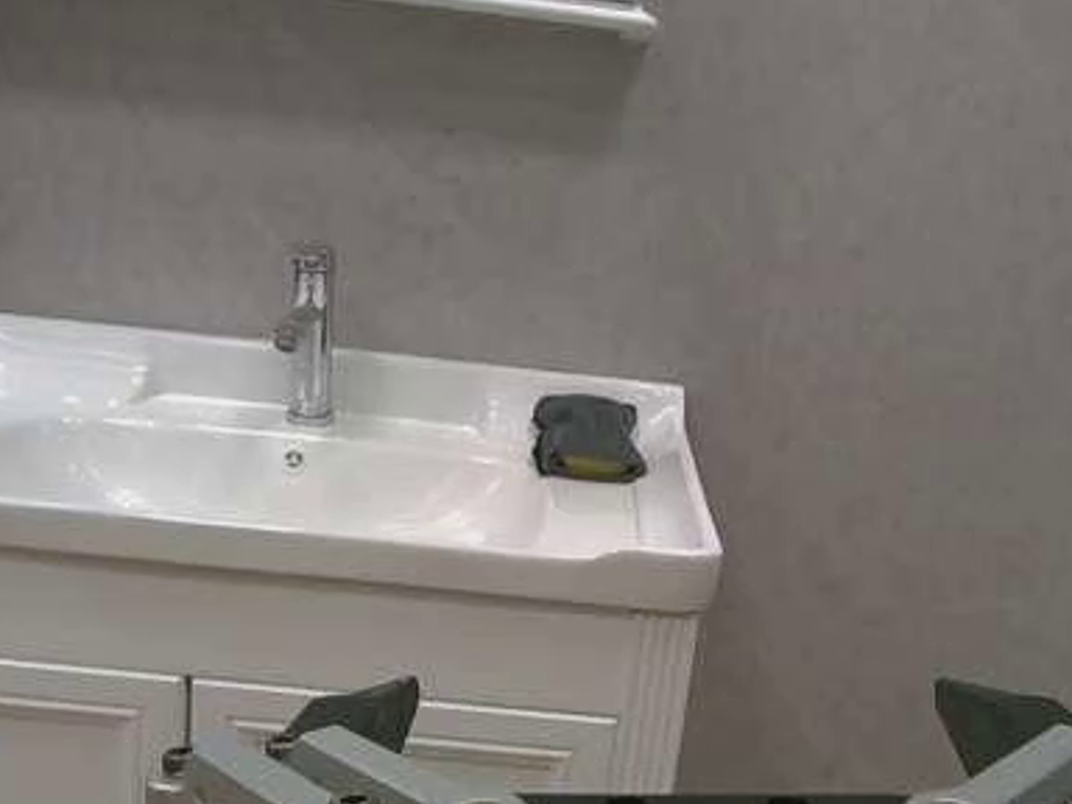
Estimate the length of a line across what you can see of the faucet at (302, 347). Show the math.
Physical size ≈ 18.8 cm
Edges: (302, 244), (302, 425)
Size in the image = 425 - 244 = 181 px
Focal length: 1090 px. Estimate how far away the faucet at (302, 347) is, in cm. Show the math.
Depth = focal length × physical size / size in the image = 1090 × 18.8 / 181 = 113.2 cm
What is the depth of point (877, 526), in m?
1.236
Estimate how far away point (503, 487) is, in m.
1.033
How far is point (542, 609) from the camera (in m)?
0.761
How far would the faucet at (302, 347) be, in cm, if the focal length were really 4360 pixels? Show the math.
Depth = focal length × physical size / size in the image = 4360 × 18.8 / 181 = 452.9 cm
